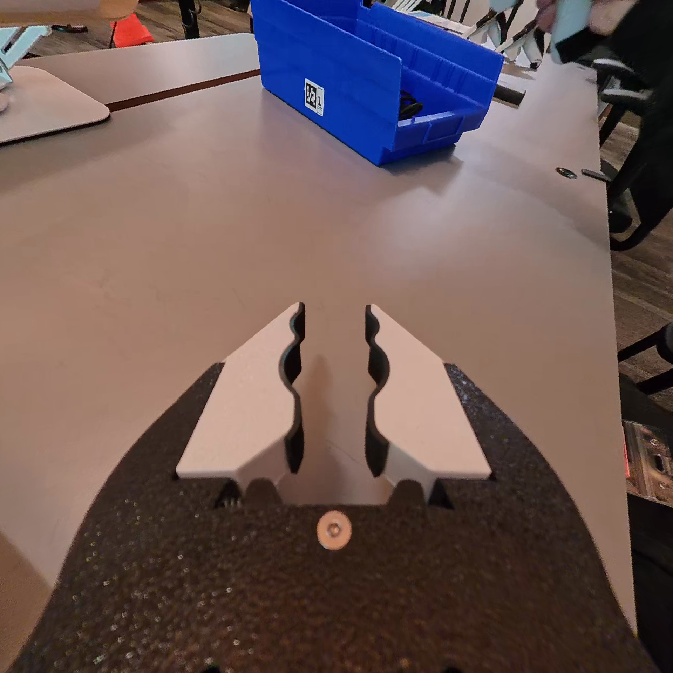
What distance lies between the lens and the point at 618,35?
25.6 centimetres

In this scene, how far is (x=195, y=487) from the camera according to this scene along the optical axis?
0.198ft

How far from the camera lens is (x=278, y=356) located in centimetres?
9.8

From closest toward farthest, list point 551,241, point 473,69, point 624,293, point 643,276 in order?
point 551,241
point 473,69
point 624,293
point 643,276

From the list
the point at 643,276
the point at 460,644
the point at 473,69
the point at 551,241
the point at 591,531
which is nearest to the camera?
the point at 460,644

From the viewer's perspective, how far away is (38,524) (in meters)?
0.124

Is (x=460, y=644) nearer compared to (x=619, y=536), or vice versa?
(x=460, y=644)

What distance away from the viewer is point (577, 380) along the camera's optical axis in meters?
0.220

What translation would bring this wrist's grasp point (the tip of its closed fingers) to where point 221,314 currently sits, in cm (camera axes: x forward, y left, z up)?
(4.8, 8.2, 0.1)

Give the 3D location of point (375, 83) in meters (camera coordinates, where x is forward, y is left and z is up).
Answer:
(0.301, -0.042, 0.270)

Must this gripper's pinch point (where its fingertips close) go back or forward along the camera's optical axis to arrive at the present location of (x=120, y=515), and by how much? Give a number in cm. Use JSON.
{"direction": "back", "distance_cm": 9.7}

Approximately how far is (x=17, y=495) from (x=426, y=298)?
272 mm

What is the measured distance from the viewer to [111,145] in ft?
0.958

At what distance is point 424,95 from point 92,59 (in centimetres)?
48.7

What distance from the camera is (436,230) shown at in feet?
0.999

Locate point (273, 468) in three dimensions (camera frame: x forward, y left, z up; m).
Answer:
(0.069, 0.015, -0.032)

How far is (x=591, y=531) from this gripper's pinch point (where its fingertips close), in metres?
0.190

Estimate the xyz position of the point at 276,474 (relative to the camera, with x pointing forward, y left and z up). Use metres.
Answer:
(0.071, 0.015, -0.035)

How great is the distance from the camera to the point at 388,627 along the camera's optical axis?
1.57 inches

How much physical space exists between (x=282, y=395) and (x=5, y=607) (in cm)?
14.5

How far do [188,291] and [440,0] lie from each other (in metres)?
5.160

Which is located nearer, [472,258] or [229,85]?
[472,258]

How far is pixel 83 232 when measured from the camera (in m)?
0.221

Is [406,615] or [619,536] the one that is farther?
[619,536]

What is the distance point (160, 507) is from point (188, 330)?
6.00 inches

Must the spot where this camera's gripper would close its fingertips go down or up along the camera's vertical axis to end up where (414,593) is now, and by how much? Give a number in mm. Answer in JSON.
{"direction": "down", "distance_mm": 54}

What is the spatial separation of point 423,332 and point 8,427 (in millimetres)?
252
